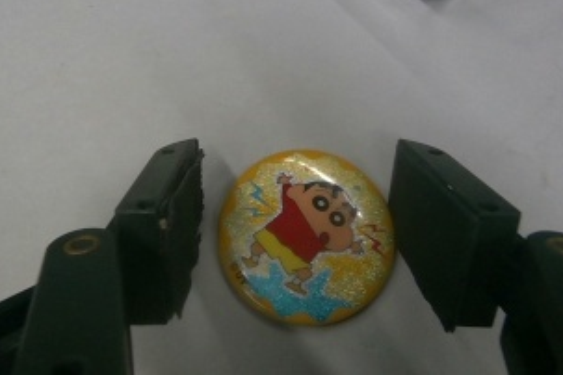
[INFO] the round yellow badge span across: 41 millimetres
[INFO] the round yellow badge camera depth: 98 millimetres
